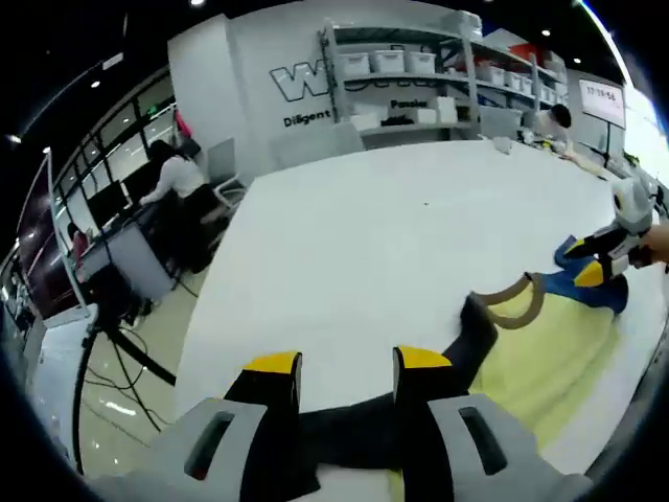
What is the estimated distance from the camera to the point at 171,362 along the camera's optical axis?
102.8 centimetres

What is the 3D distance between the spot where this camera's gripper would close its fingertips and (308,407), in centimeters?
12.6

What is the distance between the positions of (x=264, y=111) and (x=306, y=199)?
2.13m

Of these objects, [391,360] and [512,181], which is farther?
[512,181]

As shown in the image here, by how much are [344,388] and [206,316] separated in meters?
0.25

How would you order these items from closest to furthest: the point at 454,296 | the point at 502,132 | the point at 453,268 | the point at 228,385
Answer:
the point at 228,385 → the point at 454,296 → the point at 453,268 → the point at 502,132

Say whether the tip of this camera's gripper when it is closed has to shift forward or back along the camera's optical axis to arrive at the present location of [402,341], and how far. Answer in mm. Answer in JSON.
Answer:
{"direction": "forward", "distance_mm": 102}

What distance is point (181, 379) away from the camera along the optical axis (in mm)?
211

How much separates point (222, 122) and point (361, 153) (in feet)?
5.85

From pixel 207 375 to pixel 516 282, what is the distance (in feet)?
1.45

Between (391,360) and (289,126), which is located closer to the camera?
(391,360)

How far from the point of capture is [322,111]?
7.091 feet

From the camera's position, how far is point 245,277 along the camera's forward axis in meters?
0.37

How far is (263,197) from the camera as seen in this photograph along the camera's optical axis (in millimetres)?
678

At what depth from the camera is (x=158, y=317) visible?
136.1 cm

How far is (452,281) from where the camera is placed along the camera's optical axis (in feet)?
0.91

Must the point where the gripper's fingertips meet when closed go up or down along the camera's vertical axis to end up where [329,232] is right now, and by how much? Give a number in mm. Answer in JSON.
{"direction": "up", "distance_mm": 85}

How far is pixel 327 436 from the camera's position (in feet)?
0.48

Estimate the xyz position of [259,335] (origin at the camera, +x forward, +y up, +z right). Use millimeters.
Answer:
(265, -112, -105)

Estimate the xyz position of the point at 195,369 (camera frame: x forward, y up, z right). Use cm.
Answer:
(22.5, -16.4, -19.7)

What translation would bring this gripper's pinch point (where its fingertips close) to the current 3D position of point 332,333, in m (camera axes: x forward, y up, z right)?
(0.129, -0.049, -0.005)

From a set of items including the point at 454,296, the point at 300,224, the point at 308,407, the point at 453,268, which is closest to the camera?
the point at 308,407

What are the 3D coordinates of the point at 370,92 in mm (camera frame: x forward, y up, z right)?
(2106, 1850, 367)

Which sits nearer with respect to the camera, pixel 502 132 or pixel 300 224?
pixel 300 224

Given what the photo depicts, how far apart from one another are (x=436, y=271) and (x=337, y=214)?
0.845ft

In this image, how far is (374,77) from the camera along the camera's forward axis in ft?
5.10

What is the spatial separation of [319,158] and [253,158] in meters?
1.65
